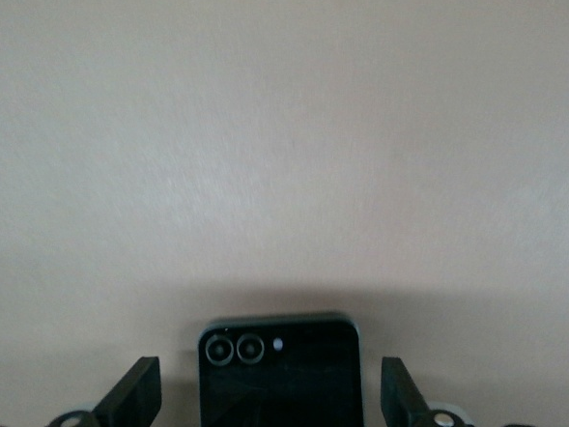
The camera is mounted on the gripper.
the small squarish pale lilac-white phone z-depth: Can't see any small squarish pale lilac-white phone
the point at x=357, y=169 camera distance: 17.7 centimeters
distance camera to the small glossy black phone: 15.7 centimeters
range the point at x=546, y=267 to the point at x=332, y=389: 11.9 centimeters
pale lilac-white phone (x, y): Pale lilac-white phone not found
